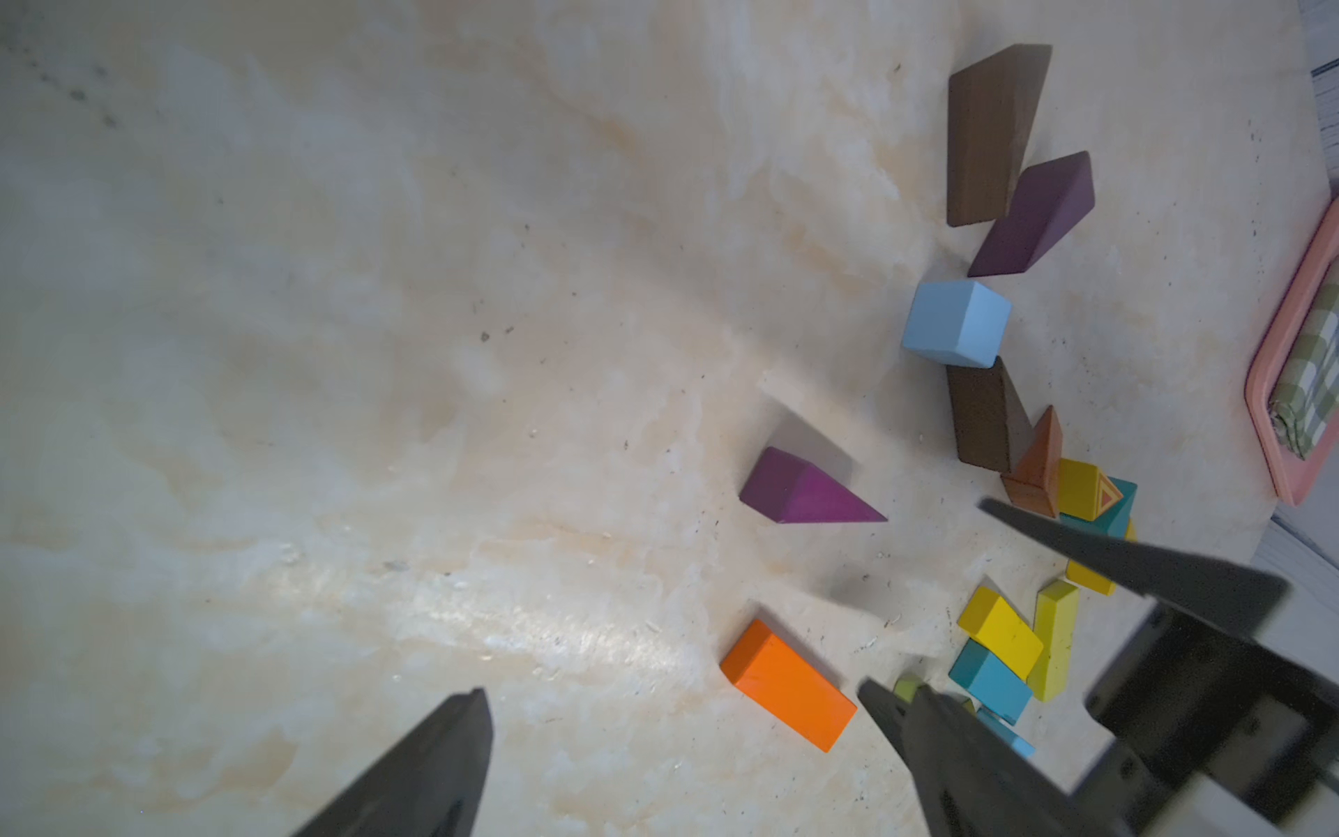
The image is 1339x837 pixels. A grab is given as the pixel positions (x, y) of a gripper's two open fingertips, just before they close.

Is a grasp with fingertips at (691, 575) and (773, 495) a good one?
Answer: No

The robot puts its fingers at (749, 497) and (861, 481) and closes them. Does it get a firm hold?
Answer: No

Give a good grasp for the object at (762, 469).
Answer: [[805, 532], [826, 443]]

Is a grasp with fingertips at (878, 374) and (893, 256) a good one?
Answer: No

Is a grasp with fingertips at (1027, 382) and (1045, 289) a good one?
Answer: No

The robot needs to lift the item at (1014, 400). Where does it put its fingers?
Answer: [[919, 376], [938, 266]]

